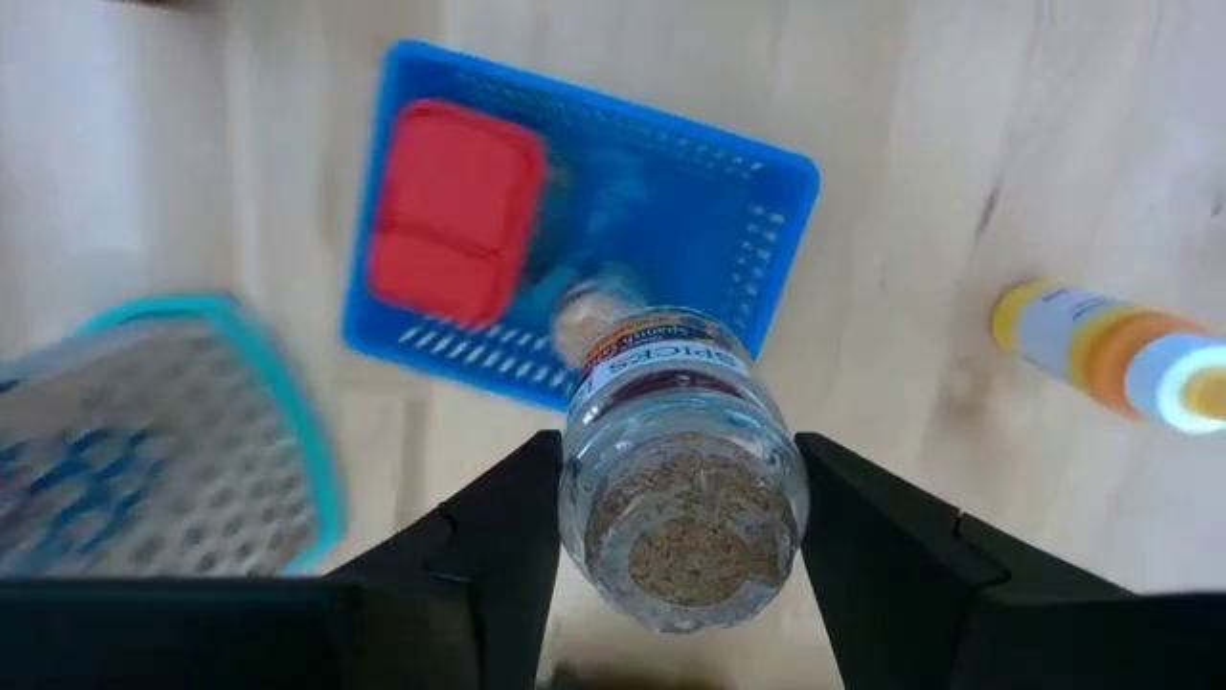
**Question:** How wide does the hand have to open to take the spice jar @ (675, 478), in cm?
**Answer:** 3.5 centimetres.

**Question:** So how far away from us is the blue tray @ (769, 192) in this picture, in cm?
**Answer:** 23.9 centimetres.

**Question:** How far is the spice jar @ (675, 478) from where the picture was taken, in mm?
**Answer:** 85 millimetres.

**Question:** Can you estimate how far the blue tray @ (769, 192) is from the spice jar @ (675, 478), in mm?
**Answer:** 180 millimetres.

